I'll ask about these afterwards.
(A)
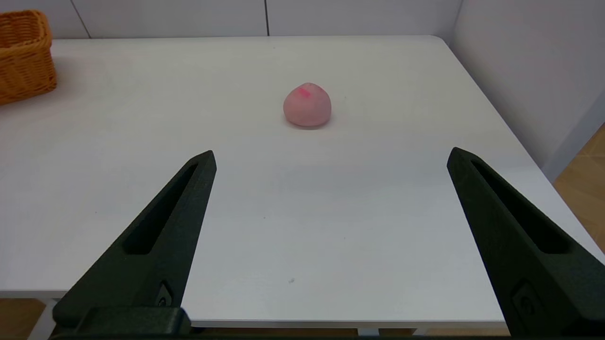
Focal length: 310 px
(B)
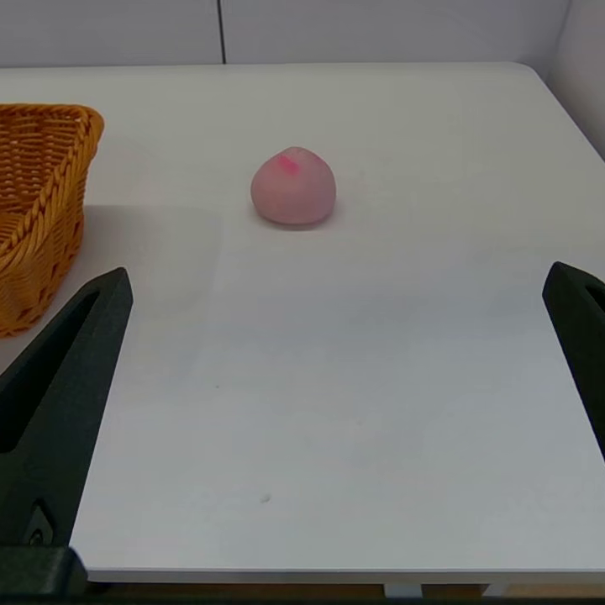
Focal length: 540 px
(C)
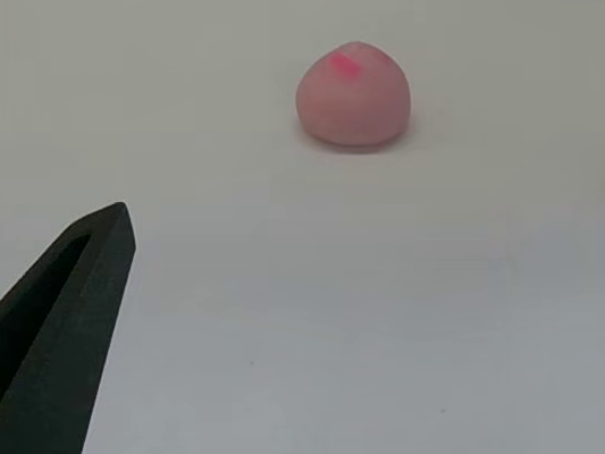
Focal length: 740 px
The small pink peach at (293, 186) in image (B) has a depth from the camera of 39 cm.
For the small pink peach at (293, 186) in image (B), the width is 6 cm.
